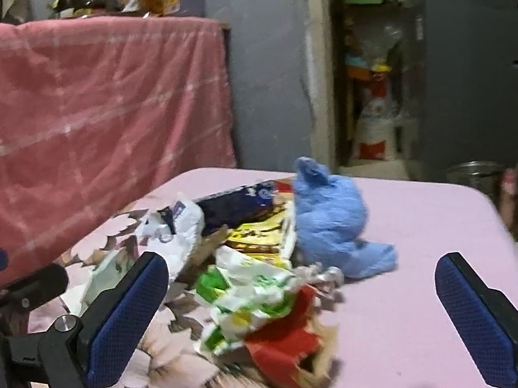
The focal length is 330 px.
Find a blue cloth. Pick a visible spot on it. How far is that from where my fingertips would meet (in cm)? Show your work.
Where the fingertips would meet: pixel (301, 249), depth ≈ 12.9 cm
Blue cloth: pixel (333, 220), depth ≈ 23.5 cm
Forward = object depth − fingertip depth = 23.5 − 12.9 = 10.6 cm
Right of the fingertips ≈ 2.4 cm
Down from the fingertips ≈ 0.8 cm
Distance = √(forward² + right² + down²) = √(10.6² + 2.4² + 0.8²) = 10.9 cm
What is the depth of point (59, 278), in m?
0.139
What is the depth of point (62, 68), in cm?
30.5
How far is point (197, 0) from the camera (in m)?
0.657
